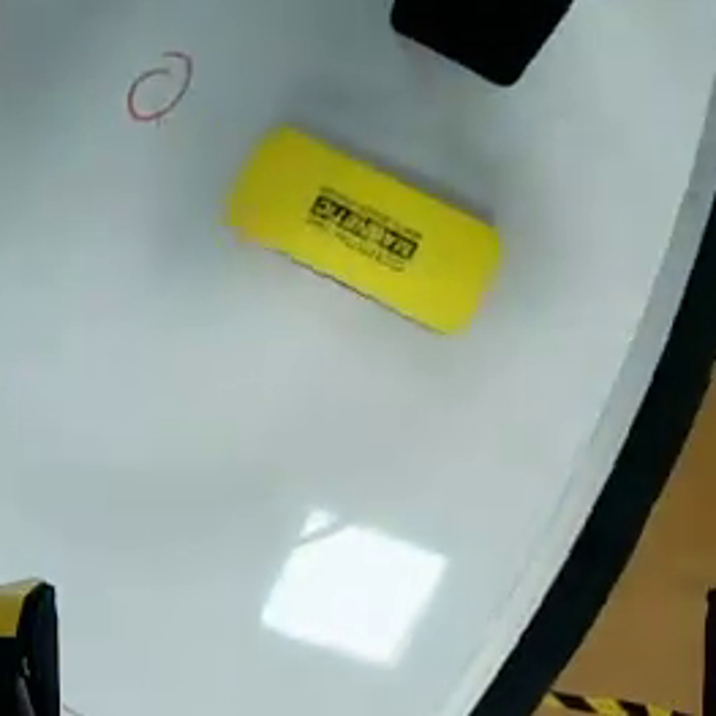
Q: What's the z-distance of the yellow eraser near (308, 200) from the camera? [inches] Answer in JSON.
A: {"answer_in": 9.1}
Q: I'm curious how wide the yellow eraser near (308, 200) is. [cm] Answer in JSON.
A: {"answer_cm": 4.8}
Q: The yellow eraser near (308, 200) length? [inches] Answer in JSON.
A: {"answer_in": 4.5}
